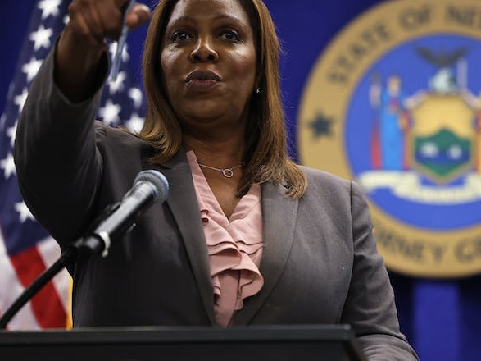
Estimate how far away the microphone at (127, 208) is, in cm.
440.7
